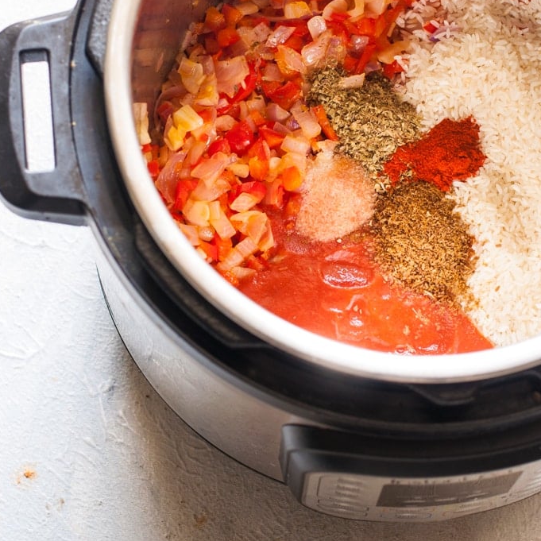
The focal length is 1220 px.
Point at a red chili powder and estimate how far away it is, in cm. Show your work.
Pixel: (440, 154)
Endpoints: (385, 172), (479, 141)
Size in pixels = sqrt((479 - 385)^2 + (172 - 141)^2) = 99 px
Actual size: about 4.5 cm
Distance = focal length * actual size / size in pixels = 1220 * 4.5 / 99 = 55.5 cm
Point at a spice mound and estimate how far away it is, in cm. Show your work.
Pixel: (423, 240)
Endpoints: (394, 187), (457, 302)
Size in pixels = sqrt((457 - 394)^2 + (302 - 187)^2) = 131 px
Actual size: about 5.9 cm
Distance = focal length * actual size / size in pixels = 1220 * 5.9 / 131 = 54.9 cm
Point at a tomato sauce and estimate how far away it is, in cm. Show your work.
Pixel: (355, 299)
Endpoints: (264, 266), (488, 347)
Size in pixels = sqrt((488 - 264)^2 + (347 - 266)^2) = 238 px
Actual size: about 10.5 cm
Distance = focal length * actual size / size in pixels = 1220 * 10.5 / 238 = 53.8 cm
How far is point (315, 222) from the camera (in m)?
0.55
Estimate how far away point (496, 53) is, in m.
0.56
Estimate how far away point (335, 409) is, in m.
0.42
